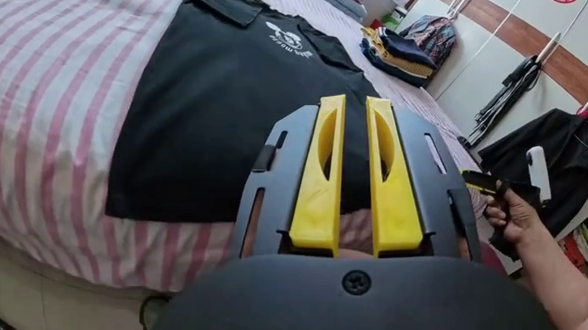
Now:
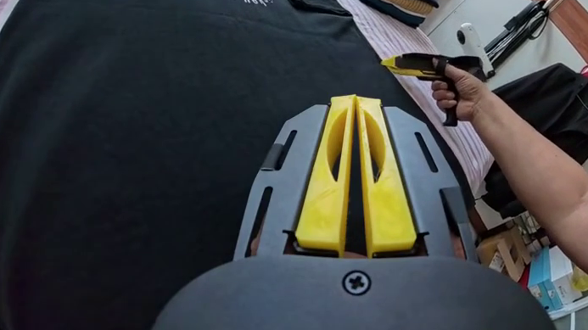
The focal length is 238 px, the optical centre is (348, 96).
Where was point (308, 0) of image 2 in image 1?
[333, 58]
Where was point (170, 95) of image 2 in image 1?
[265, 84]
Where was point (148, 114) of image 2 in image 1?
[257, 88]
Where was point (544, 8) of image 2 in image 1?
[537, 62]
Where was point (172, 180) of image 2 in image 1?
[267, 111]
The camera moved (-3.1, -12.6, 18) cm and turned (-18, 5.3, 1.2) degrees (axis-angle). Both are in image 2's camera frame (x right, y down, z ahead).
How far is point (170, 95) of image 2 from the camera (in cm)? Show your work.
Same point in image 1: (265, 84)
Lens distortion: too large to triangulate
Depth by eye ≈ 15.1 cm
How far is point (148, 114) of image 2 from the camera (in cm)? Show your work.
Same point in image 1: (257, 88)
Lens distortion: too large to triangulate
Depth by eye ≈ 13.2 cm
